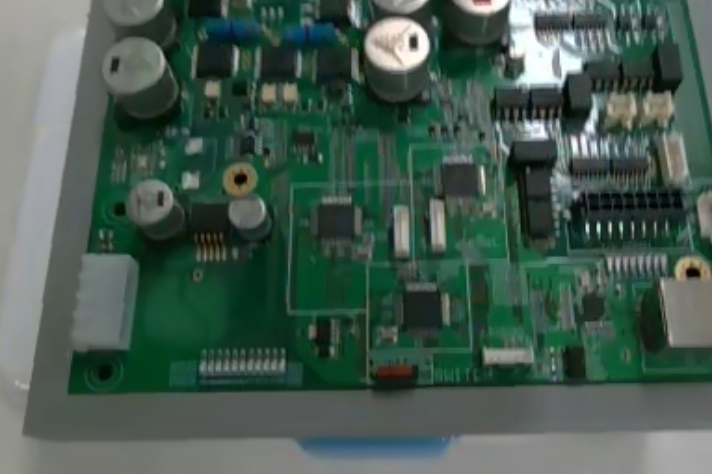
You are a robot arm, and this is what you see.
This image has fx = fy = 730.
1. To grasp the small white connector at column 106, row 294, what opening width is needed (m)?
0.014
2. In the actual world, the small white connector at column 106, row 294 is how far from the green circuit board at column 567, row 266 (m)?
0.117
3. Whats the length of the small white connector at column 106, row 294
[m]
0.024
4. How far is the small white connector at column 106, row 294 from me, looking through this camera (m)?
0.182
